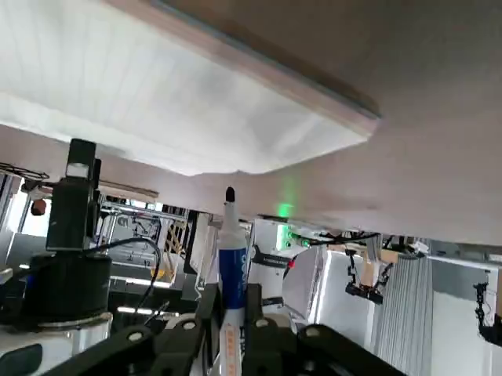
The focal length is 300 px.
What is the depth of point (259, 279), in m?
0.929
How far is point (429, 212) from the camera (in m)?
0.365
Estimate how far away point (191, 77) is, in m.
0.126
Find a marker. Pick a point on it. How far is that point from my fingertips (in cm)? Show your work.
Where the fingertips would meet: pixel (235, 295), depth ≈ 15.6 cm
Marker: pixel (232, 244), depth ≈ 14.1 cm
Forward = object depth - fingertip depth = 14.1 - 15.6 = -1.5 cm
Right of the fingertips ≈ 0.0 cm
Down from the fingertips ≈ -2.9 cm
Distance = √(forward² + right² + down²) = √((-1.5)² + 0.0² + (-2.9)²) = 3.3 cm
